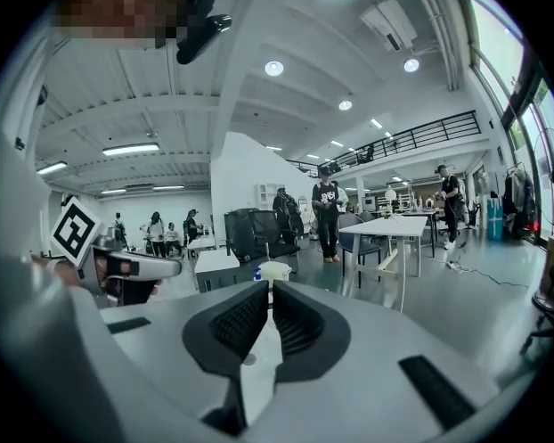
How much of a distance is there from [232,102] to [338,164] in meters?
6.241

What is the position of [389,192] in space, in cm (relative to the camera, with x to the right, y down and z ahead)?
(131.4, -33.2, 128.3)

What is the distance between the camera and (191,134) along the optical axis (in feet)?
6.674

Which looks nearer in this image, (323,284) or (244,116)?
(323,284)

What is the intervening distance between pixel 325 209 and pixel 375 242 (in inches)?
89.40

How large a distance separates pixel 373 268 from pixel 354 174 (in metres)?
5.508

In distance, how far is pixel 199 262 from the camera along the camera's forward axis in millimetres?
1239

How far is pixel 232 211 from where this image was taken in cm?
262.3

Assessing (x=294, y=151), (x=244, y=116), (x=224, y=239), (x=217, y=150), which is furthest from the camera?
(x=294, y=151)

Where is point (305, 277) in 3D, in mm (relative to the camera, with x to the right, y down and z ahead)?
(380, 762, 1737)

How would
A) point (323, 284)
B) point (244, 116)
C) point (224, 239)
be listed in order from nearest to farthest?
1. point (323, 284)
2. point (224, 239)
3. point (244, 116)

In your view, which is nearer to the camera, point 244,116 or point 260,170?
point 260,170

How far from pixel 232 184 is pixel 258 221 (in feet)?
6.036

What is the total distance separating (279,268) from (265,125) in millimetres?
6871

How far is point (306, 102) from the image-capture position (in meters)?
4.524

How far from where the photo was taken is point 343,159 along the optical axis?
18.917 feet

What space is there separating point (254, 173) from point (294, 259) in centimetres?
266.0

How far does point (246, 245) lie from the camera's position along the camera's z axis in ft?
8.295

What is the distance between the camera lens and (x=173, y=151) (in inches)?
96.53

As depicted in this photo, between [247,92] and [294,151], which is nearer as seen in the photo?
[247,92]

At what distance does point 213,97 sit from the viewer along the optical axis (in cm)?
130.2

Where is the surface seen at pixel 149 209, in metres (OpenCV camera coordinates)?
(-4.589, -0.379, 3.721)

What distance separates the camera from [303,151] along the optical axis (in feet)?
23.094
